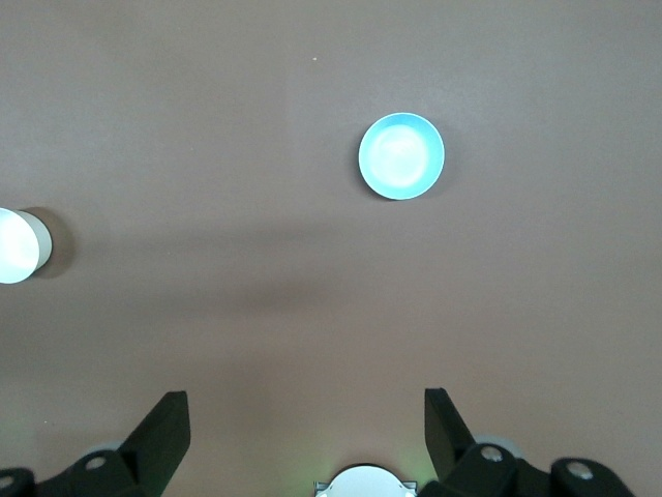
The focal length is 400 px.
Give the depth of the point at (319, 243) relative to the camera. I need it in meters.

0.644 m

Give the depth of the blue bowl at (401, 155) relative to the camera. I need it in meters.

0.603 m

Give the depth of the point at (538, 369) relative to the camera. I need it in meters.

0.673 m

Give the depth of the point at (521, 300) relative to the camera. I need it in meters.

0.649 m

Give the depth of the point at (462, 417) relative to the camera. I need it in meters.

0.700 m

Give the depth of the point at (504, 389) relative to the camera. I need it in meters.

0.684 m

